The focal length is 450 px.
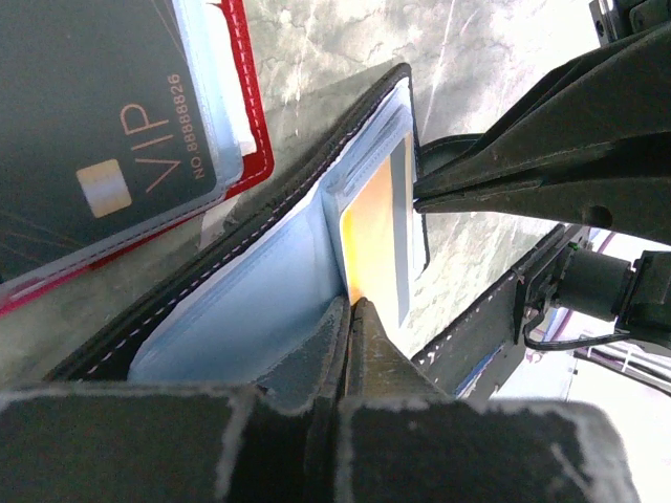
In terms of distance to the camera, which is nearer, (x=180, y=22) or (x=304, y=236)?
(x=180, y=22)

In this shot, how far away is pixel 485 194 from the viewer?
15.5 centimetres

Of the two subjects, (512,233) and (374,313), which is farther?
(512,233)

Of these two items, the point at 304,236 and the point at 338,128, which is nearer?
the point at 304,236

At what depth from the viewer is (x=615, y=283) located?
387mm

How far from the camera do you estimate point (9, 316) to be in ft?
0.336

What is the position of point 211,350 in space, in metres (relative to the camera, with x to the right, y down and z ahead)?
(-0.033, 0.026, 0.123)

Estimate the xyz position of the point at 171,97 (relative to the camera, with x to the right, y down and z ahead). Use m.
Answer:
(-0.036, -0.034, 0.105)

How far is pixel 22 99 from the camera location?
0.085 meters

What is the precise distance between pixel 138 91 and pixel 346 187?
2.47 inches

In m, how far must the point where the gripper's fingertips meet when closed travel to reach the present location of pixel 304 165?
0.051

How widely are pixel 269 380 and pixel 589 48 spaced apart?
39.1cm

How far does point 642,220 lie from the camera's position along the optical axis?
11.0 cm

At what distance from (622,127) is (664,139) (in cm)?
1.6

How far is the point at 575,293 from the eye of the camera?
41.0 cm

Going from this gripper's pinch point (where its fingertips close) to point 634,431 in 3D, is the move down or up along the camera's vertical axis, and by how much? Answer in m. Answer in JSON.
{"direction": "down", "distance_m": 0.368}

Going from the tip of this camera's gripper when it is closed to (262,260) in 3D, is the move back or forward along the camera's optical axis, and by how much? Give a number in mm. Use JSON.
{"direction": "back", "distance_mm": 20}

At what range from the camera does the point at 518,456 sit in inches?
1.18

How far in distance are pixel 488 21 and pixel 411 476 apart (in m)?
0.238

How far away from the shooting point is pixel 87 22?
0.088 meters

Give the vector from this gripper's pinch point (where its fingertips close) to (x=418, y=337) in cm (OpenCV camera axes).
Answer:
(4.1, 3.1, 10.8)

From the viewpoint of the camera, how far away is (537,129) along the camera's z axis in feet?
0.423

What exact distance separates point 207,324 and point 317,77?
8.4 cm

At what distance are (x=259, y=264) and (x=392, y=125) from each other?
7.1 centimetres

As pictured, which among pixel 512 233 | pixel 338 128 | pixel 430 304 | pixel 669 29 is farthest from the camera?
pixel 512 233

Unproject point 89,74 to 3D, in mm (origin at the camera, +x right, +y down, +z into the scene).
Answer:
(-47, -34, 91)

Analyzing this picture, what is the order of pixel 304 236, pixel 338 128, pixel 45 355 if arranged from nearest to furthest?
1. pixel 45 355
2. pixel 304 236
3. pixel 338 128
